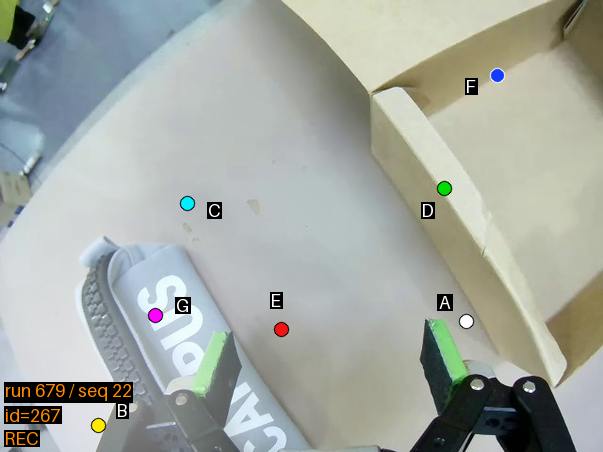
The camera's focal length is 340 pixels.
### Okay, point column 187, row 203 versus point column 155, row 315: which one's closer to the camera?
Point column 155, row 315

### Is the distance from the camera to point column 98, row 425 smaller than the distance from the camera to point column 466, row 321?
Nope

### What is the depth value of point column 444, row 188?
15.6 centimetres

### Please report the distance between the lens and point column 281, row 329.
24.8 centimetres

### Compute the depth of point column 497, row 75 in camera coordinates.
23.8 centimetres

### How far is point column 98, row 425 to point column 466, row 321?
35.6 centimetres

